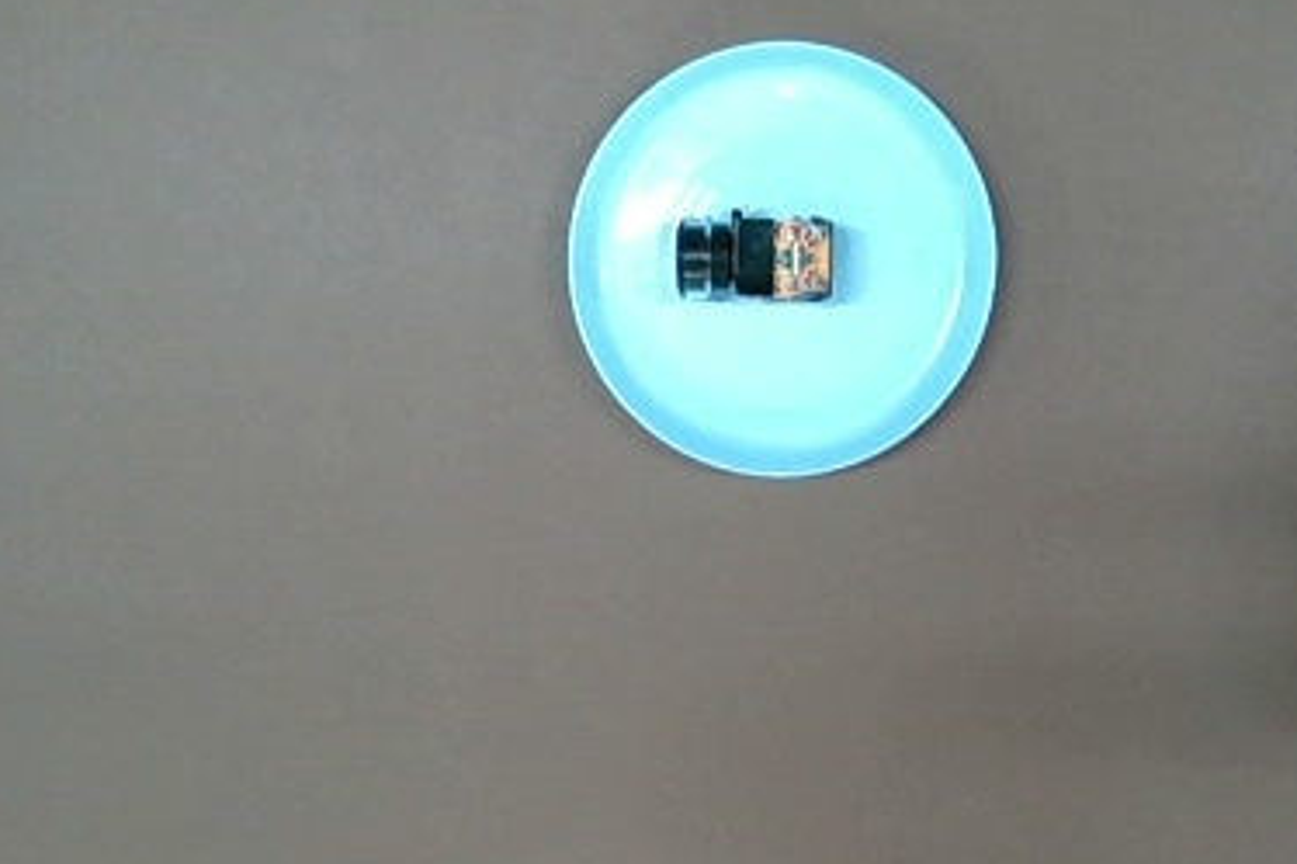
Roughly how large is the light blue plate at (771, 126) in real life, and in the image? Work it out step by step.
Real size ≈ 18.6 cm
Edge pixels: (782, 43), (782, 477)
Size in the image = 477 - 43 = 434 px
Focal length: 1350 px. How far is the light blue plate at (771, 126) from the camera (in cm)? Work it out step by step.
Distance = focal length · real size / size in the image = 1350 · 18.6 / 434 = 57.9 cm
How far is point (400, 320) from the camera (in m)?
0.613
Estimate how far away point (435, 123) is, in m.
0.598
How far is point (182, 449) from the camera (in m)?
0.628
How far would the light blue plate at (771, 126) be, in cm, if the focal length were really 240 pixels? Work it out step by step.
Distance = focal length · real size / size in the image = 240 · 18.6 / 434 = 10.3 cm
